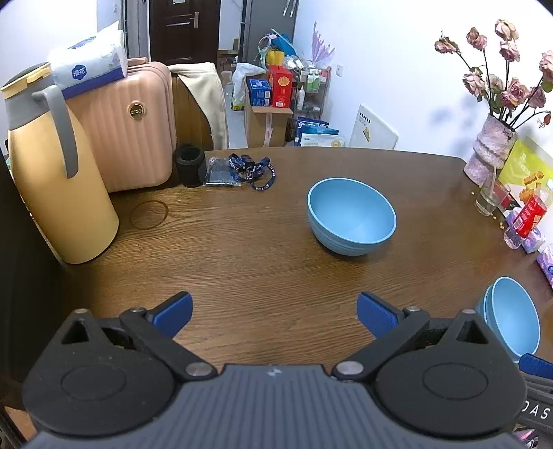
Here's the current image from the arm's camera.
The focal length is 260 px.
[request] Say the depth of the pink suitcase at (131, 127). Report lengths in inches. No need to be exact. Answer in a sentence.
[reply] Looking through the camera, the pink suitcase at (131, 127) is about 14in away.
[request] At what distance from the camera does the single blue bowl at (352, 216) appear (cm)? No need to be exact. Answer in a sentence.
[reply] The single blue bowl at (352, 216) is at a depth of 44cm.
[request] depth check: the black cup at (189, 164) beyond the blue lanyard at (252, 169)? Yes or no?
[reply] No.
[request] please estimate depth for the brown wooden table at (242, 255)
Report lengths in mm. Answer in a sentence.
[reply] Along the camera's viewing axis, the brown wooden table at (242, 255) is 388mm out.
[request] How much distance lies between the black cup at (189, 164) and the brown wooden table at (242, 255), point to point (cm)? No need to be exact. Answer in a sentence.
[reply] The direct distance between the black cup at (189, 164) and the brown wooden table at (242, 255) works out to 20cm.
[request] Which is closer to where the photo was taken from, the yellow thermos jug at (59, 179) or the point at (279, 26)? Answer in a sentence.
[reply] Between the point at (279, 26) and the yellow thermos jug at (59, 179), the nearer to the camera turns out to be the yellow thermos jug at (59, 179).
